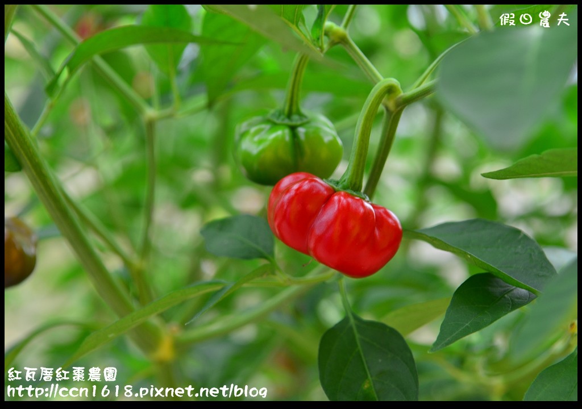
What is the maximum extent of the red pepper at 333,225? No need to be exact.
5 cm.
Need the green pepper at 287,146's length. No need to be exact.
4 cm.
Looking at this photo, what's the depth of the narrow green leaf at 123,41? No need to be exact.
32 cm.
